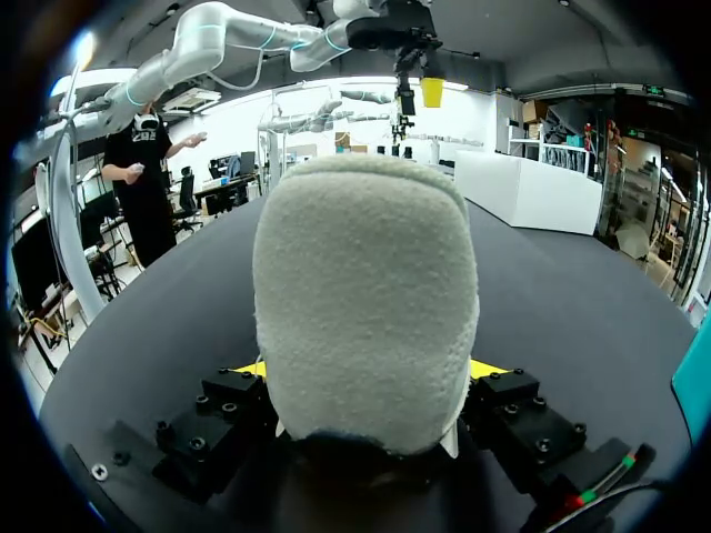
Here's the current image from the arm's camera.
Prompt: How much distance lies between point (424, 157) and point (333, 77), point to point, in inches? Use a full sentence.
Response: The 3D distance between point (424, 157) and point (333, 77) comes to 95.7 in.

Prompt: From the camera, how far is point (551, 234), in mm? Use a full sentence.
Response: From the lens, point (551, 234) is about 378 mm away.

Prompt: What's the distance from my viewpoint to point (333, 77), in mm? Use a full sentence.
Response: The range from the camera to point (333, 77) is 3256 mm.

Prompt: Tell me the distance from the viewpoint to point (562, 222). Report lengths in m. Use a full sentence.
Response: From the lens, point (562, 222) is about 0.385 m away.

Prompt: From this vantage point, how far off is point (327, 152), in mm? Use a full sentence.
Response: The z-distance from the camera to point (327, 152) is 3946 mm.

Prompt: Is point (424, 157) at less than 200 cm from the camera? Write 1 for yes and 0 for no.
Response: 0

